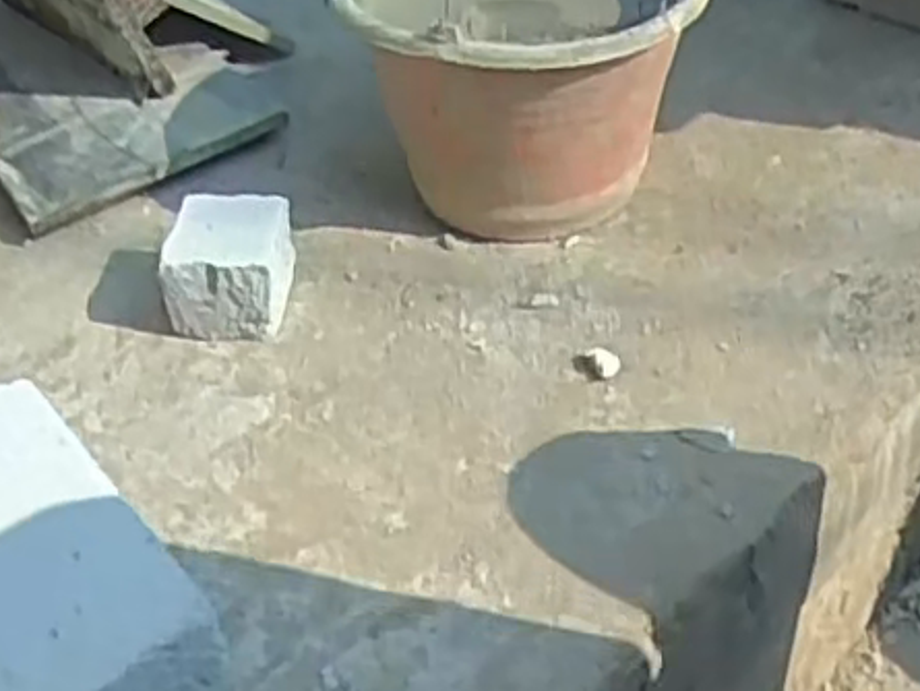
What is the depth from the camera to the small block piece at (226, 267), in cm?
91.8
